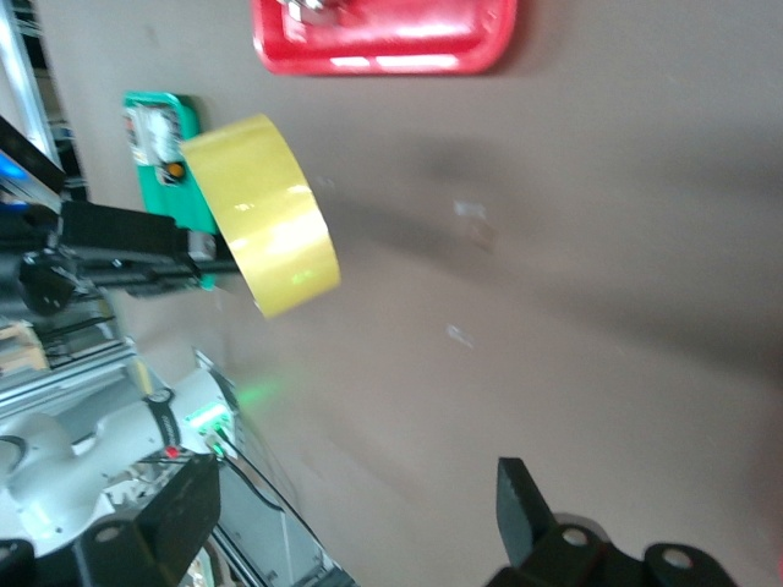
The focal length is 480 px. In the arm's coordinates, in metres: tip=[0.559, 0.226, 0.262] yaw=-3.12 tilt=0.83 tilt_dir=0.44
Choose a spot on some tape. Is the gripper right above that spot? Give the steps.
Tape: pixel (263, 214)
Spot straight below the gripper: (638, 267)
Gap right in the image ≈ -0.145 m
Gap up in the image ≈ 0.053 m
Image right, in the arm's axes = (cos(yaw), sin(yaw)) = (cos(-3.12), sin(-3.12)) = (-1.000, -0.022)
Image up, in the arm's axes = (-sin(yaw), cos(yaw)) = (0.022, -1.000)
Move = gap right × image right + gap up × image up = -0.145 × (-1.000, -0.022) + 0.053 × (0.022, -1.000) = (0.146, -0.050) m
Target = tip + move = (0.559, 0.226) + (0.146, -0.050) = (0.705, 0.176) m
Length of the move = √(0.146² + (-0.050)²) = 0.154 m
Lined up (within 0.02 m)? 0.154 ≥ 0.02, so no
